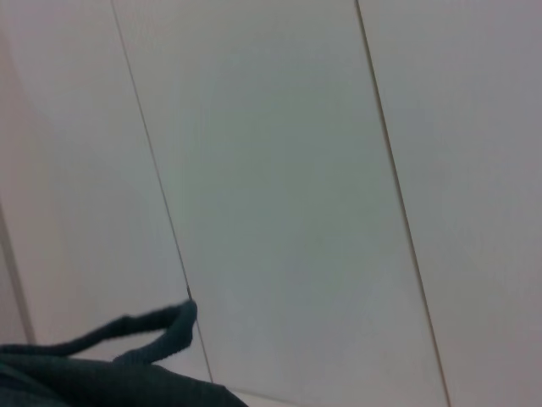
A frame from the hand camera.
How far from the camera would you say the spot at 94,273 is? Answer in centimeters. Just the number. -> 94.4
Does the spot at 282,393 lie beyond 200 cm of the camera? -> No.
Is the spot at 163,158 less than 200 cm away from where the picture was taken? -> Yes.
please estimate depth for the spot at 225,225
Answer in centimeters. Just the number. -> 65.7
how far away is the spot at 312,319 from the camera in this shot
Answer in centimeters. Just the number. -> 59.0
